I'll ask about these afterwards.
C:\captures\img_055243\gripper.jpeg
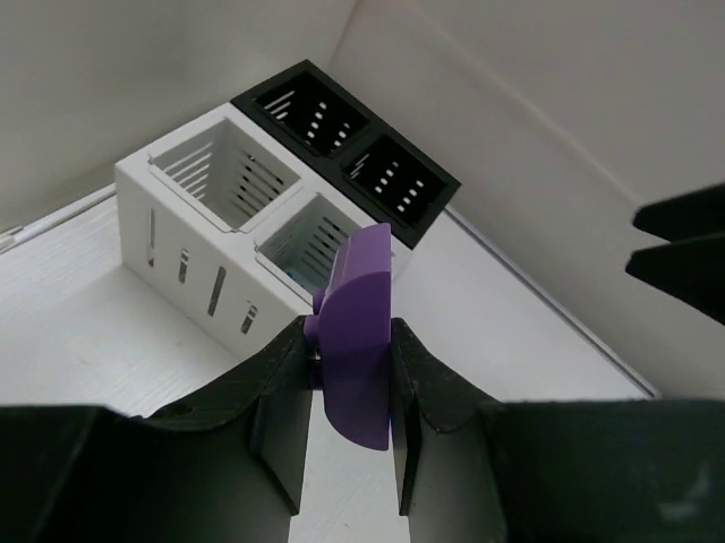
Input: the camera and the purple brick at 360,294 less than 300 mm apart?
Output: Yes
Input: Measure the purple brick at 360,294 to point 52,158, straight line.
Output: 377 mm
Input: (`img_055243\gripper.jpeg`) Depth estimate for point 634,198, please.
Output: 508 mm
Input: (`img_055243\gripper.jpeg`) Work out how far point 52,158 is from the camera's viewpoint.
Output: 365 mm
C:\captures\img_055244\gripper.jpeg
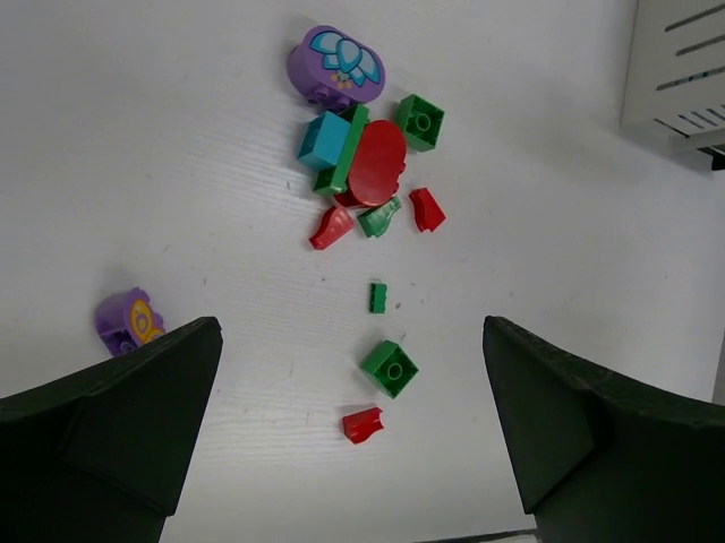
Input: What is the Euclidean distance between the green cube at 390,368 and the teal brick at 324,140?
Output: 180 mm
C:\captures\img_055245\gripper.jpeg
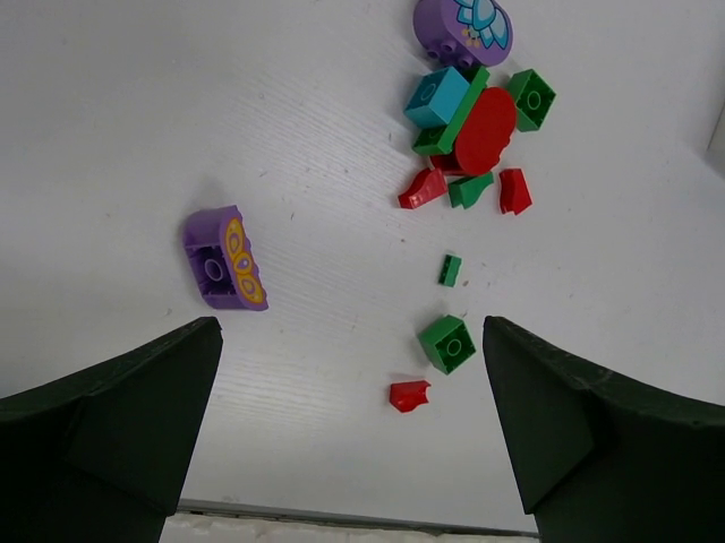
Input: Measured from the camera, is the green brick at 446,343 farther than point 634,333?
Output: No
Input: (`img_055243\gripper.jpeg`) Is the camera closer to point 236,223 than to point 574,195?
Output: Yes
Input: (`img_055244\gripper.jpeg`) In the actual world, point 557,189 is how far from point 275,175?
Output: 294 mm
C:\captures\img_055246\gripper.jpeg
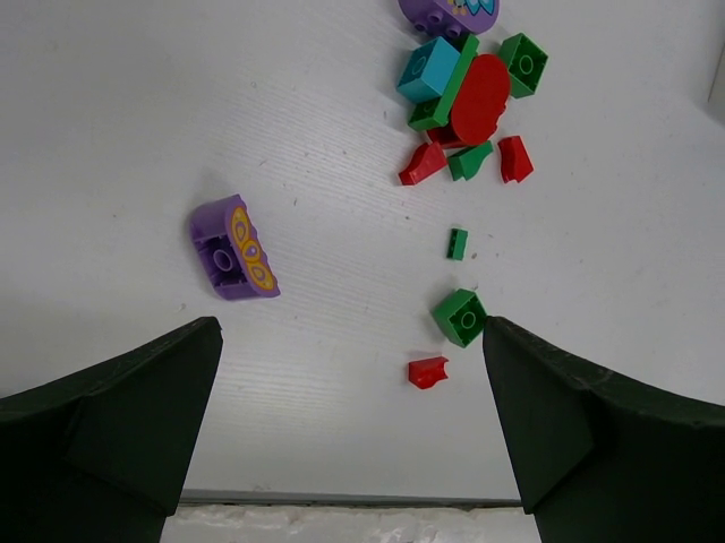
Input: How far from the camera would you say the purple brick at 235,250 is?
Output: 240 mm
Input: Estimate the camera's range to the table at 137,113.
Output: 239 mm
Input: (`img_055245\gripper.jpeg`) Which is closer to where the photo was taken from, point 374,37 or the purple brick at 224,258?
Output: The purple brick at 224,258
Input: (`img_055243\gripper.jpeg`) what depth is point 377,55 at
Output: 584 mm
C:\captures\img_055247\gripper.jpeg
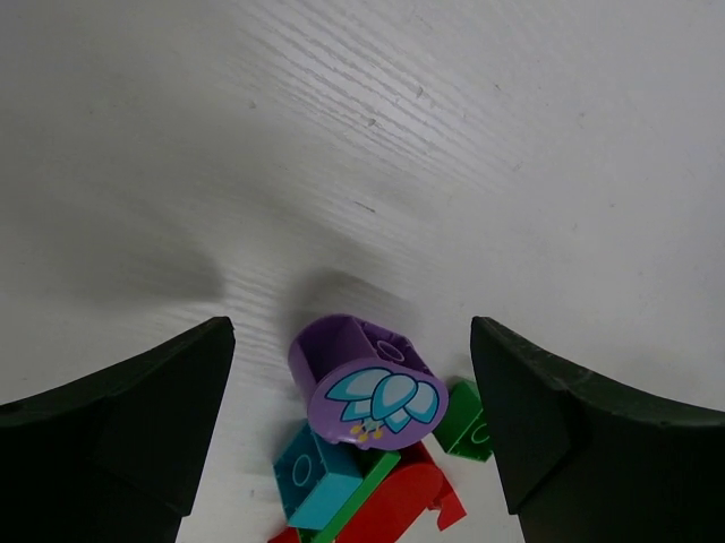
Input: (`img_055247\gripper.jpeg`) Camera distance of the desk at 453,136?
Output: 163 mm
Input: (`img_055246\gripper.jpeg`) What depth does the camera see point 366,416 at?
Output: 337 mm
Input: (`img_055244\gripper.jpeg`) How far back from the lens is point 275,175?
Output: 312 mm
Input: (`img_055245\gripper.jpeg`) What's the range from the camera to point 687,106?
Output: 444 mm
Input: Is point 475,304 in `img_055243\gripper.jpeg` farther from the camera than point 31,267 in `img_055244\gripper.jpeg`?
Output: Yes
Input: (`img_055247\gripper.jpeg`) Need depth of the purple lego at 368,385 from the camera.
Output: 162 mm
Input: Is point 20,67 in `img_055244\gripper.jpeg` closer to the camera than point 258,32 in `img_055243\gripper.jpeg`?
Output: Yes
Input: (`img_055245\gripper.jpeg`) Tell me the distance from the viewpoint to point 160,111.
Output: 241 mm
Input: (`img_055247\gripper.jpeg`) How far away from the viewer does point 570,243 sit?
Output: 211 mm
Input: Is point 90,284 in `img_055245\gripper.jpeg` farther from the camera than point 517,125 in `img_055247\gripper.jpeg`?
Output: Yes
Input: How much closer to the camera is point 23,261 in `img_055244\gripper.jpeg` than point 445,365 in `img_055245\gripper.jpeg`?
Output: 96 mm
